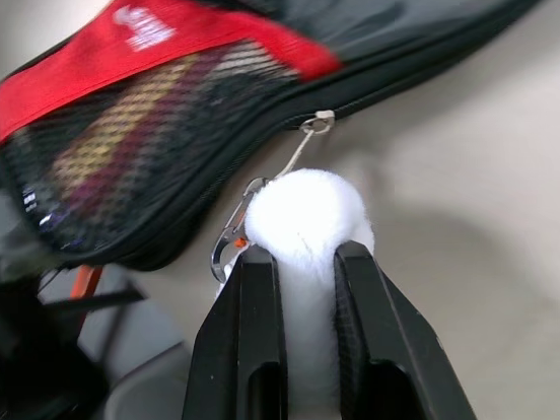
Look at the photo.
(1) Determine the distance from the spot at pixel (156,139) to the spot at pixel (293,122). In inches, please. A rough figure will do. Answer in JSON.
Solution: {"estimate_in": 2}
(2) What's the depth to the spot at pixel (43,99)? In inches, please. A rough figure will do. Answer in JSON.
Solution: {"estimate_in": 7}
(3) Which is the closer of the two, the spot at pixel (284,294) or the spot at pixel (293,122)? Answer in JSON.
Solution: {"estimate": "spot at pixel (284,294)"}
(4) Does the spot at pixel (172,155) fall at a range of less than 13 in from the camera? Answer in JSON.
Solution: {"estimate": true}
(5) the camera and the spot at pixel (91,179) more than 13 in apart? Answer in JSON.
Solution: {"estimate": false}
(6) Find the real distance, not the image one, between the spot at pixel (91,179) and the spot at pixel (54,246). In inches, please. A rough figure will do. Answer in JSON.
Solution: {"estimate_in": 1}
